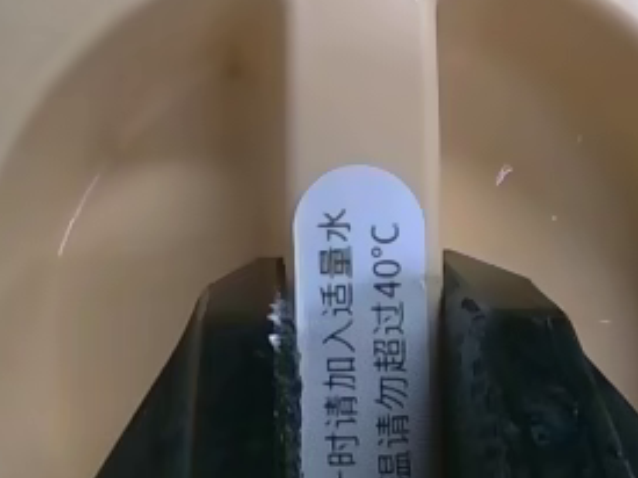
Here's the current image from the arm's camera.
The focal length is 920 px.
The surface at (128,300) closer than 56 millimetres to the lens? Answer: No.
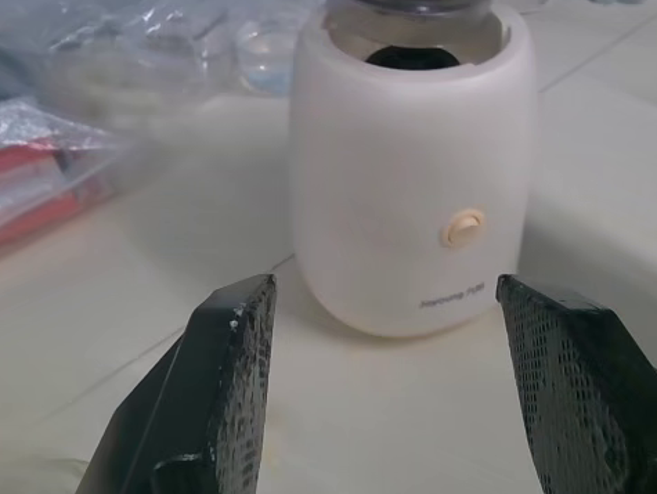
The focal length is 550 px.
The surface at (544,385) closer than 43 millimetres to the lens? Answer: No.
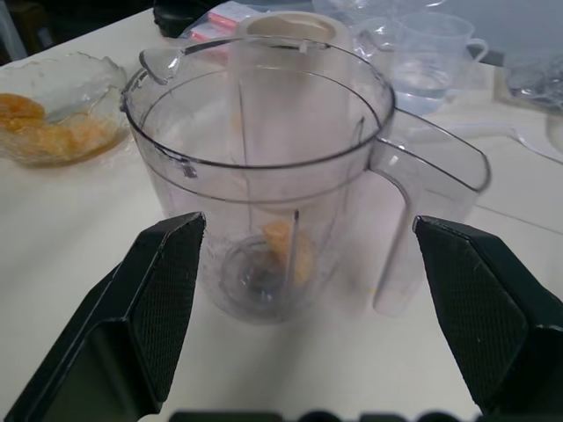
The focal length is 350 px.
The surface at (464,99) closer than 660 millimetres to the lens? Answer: Yes.
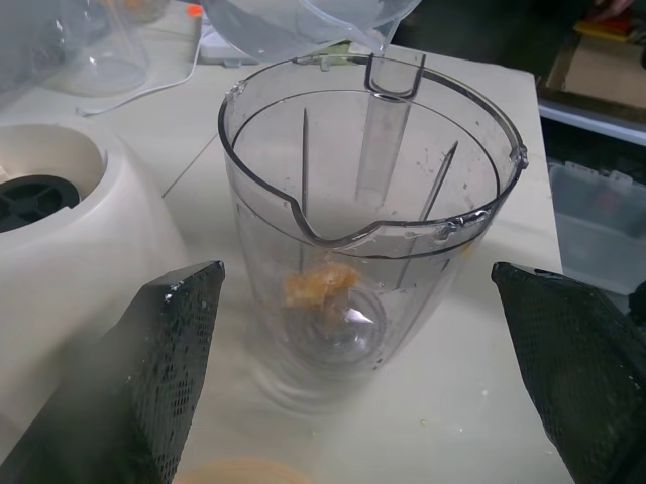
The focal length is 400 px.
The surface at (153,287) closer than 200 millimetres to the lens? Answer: Yes.
